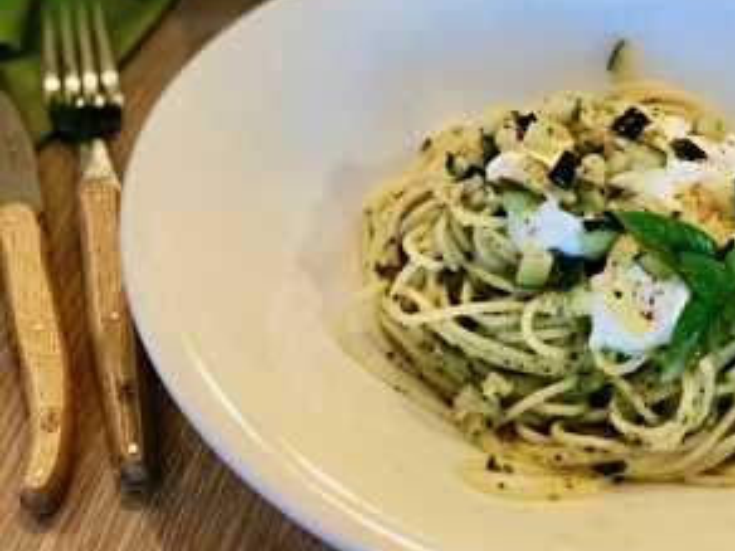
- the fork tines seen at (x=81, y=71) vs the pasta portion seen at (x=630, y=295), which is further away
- It would be the fork tines.
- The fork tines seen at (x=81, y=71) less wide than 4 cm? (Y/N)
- Y
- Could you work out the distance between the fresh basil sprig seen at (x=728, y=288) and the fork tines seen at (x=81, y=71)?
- About 26.7 cm, straight-line.
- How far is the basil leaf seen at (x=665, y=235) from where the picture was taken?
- The depth is 60.5 cm.
